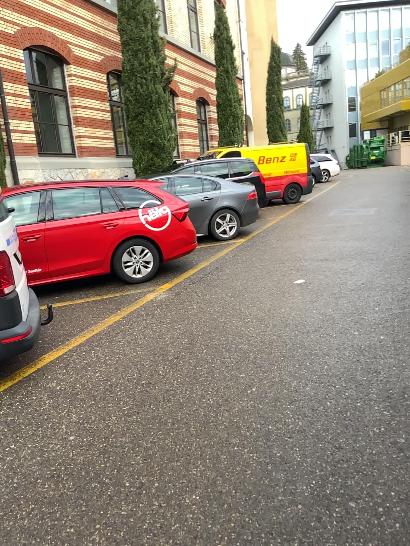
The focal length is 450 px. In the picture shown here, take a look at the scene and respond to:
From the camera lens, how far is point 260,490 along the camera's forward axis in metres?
2.15

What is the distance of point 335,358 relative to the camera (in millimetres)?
3449

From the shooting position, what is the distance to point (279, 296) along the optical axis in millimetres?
4988

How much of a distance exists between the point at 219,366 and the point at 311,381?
2.34 ft

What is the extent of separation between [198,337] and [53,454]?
1774mm

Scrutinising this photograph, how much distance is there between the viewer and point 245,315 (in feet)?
14.9

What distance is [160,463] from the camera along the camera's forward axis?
94.8 inches

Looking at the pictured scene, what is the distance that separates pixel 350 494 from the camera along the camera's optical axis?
2.08m

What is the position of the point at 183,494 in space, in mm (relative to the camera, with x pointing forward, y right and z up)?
(2166, -98, -1089)

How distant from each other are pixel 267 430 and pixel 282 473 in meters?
0.37

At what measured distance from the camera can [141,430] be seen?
8.93 ft

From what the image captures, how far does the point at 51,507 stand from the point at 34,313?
1.71m

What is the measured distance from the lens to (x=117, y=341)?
410 cm

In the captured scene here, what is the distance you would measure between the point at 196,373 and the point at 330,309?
173 cm

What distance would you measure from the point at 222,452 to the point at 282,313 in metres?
2.24

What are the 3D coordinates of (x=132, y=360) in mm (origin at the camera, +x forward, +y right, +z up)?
(3703, -585, -764)

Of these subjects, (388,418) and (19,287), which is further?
(19,287)

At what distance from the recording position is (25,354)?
391 cm

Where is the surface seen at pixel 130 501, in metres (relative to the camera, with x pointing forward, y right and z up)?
(2.15, -0.35, -1.11)
